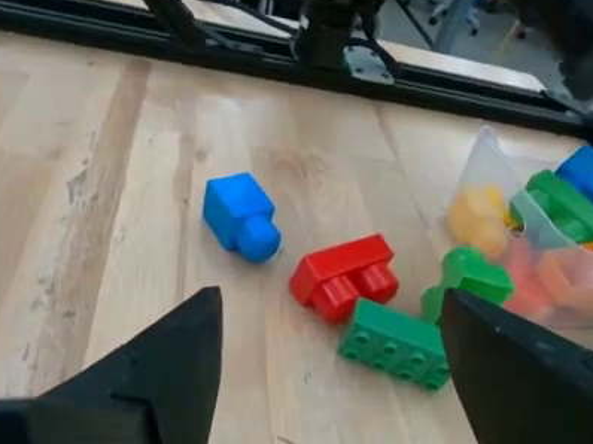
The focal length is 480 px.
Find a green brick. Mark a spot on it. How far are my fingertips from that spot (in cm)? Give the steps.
Where the fingertips would meet: at (339, 308), depth ≈ 10.9 cm
Green brick: at (389, 341), depth ≈ 26.3 cm
Ahead = object depth - fingertip depth = 26.3 - 10.9 = 15.4 cm
Right of the fingertips ≈ 4.2 cm
Down from the fingertips ≈ 4.5 cm
Straight-line distance = sqrt(ahead^2 + right^2 + down^2) = sqrt(15.4^2 + 4.2^2 + 4.5^2) = 16.6 cm
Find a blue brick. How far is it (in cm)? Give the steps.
Location: (237, 206)
Edge pixels: (217, 178), (268, 257)
Span in pixels = sqrt((268 - 217)^2 + (257 - 178)^2) = 94 px
Actual span ≈ 6.3 cm
Depth = focal length * actual span / span in pixels = 480 * 6.3 / 94 = 32.2 cm
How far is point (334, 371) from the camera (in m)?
0.272
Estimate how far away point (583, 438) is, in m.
0.063
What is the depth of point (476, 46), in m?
3.153
